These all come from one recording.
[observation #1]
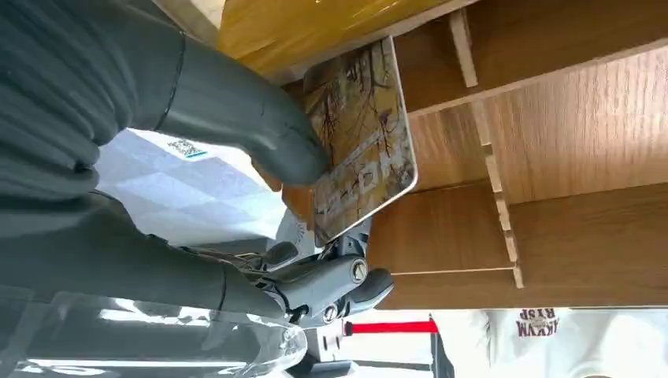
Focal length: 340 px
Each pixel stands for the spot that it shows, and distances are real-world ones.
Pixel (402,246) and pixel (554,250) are 86 mm apart.
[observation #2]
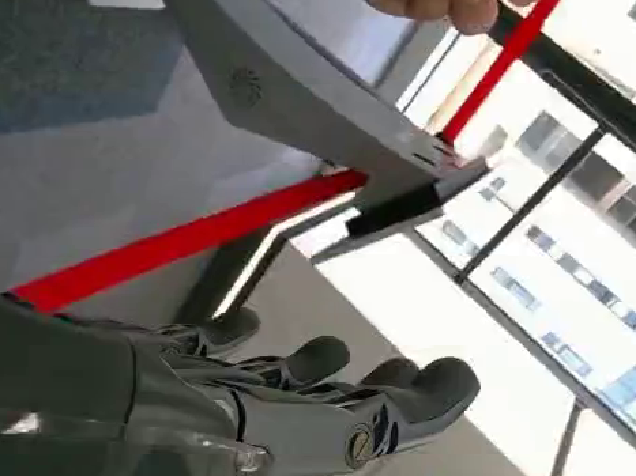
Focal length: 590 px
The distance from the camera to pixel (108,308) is 2920 mm.
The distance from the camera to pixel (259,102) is 1293 mm.
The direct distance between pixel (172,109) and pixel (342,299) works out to 1412 mm.
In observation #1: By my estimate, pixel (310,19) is 126 mm from the camera.
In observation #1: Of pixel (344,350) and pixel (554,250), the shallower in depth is pixel (554,250).
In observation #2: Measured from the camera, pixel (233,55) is 1292 mm away.
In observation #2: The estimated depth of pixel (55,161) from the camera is 1847 mm.
